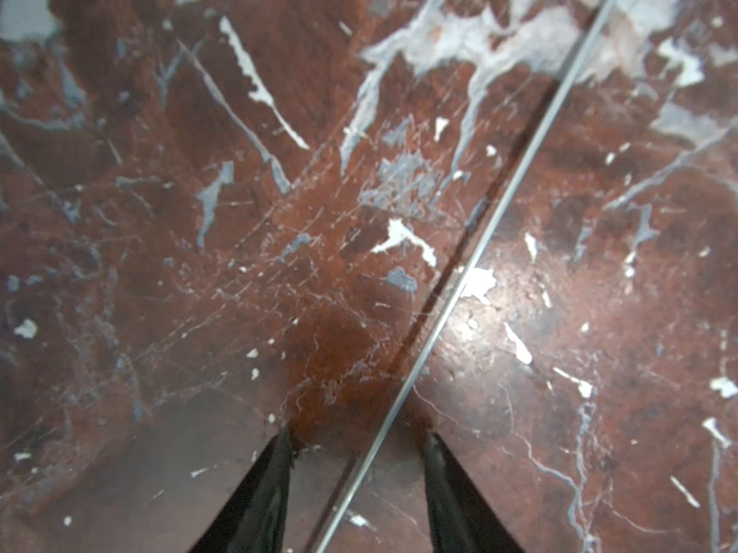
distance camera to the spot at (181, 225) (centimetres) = 8
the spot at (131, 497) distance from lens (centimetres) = 10
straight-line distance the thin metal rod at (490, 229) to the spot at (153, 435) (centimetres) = 11
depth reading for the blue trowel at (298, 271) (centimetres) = not found
